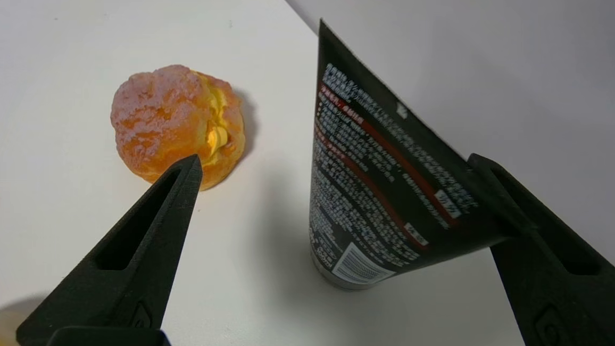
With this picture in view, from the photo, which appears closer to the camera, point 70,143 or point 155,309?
point 155,309

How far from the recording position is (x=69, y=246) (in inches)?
8.43

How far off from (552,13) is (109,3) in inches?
15.65

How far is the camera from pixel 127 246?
82 mm

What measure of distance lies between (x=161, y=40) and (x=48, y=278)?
0.21 meters

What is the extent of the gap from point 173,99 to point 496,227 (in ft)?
0.57

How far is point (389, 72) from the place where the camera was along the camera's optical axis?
0.27 metres

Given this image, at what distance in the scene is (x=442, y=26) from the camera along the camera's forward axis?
287 millimetres

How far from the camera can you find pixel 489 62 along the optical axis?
10.55 inches

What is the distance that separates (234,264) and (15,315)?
0.371 feet

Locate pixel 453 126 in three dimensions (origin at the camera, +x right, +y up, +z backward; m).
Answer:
(0.102, 0.032, -0.244)

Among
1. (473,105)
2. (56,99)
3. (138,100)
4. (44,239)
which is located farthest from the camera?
(56,99)

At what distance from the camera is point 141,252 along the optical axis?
0.249ft

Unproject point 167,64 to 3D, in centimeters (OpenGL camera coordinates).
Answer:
(-11.8, 9.2, -29.0)

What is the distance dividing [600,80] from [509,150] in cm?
9.9

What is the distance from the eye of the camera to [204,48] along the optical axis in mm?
298

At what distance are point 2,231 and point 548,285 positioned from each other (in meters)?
0.29

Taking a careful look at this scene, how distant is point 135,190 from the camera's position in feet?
0.76

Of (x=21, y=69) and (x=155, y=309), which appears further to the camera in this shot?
(x=21, y=69)

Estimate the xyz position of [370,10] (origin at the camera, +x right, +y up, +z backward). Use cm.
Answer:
(5.4, 13.9, -29.9)

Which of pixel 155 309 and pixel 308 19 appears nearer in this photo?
pixel 155 309

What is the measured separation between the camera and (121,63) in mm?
290

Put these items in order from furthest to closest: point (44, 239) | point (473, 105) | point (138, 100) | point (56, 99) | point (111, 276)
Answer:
point (56, 99)
point (473, 105)
point (44, 239)
point (138, 100)
point (111, 276)
